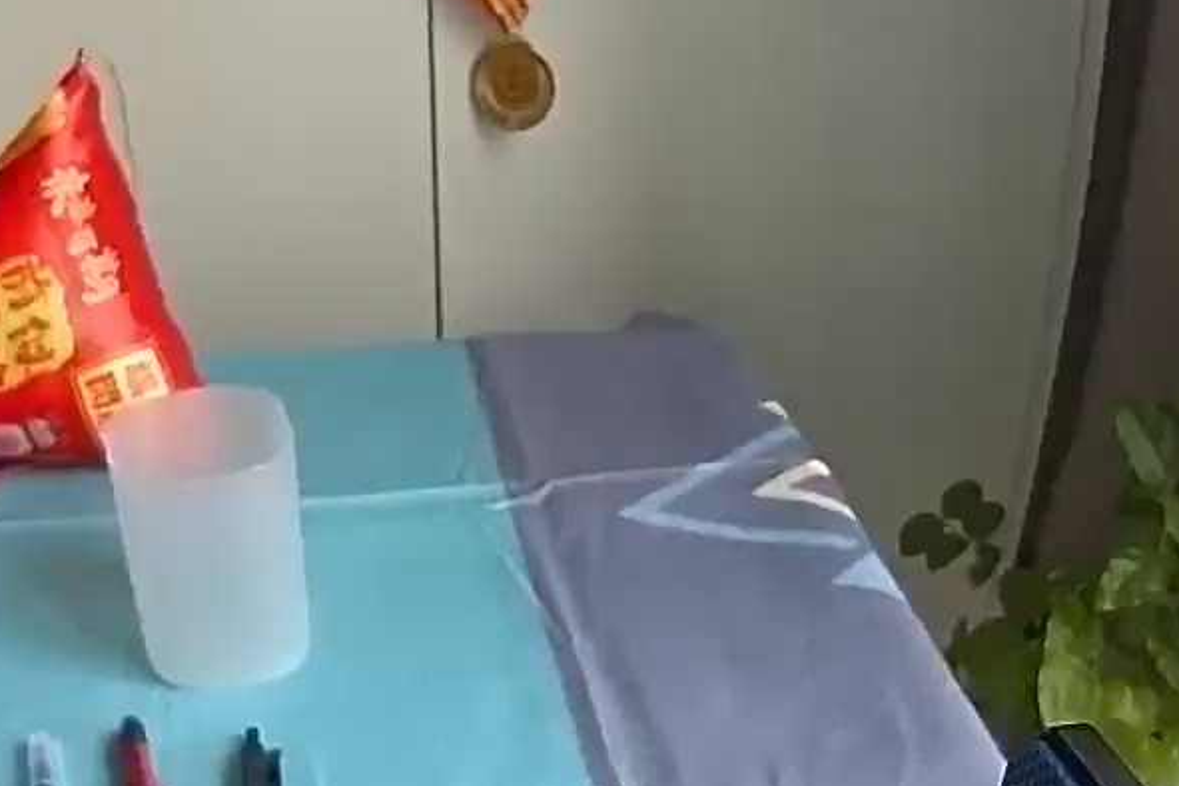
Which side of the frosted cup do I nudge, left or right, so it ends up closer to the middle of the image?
left
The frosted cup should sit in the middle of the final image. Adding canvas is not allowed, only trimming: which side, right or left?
right
